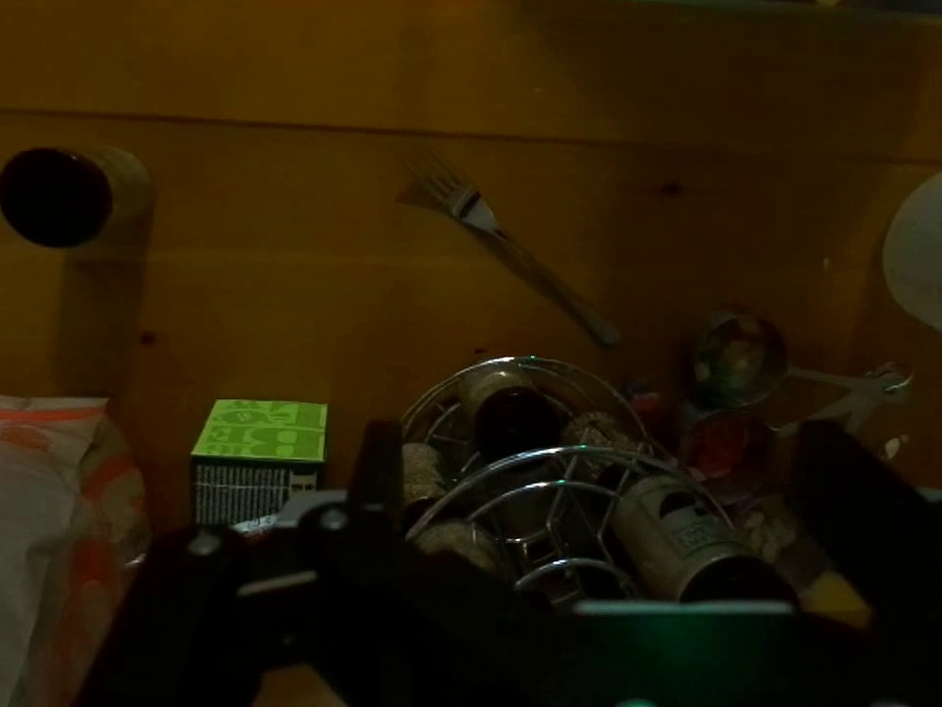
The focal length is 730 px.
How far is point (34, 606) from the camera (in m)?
0.285
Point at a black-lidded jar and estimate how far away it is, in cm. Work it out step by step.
Location: (75, 192)
Edge pixels: (74, 148), (76, 246)
Span in pixels = √((76 - 74)² + (246 - 148)²) = 98 px
Real span ≈ 4.3 cm
Distance from the camera = focal length × real span / span in pixels = 730 × 4.3 / 98 = 32.0 cm
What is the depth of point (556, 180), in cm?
43.7
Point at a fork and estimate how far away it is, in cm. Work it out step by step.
Location: (451, 189)
Edge pixels: (416, 154), (605, 346)
Span in pixels = √((605 - 416)² + (346 - 154)²) = 269 px
Real span ≈ 16.9 cm
Distance from the camera = focal length × real span / span in pixels = 730 × 16.9 / 269 = 45.9 cm
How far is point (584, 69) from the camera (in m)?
0.421
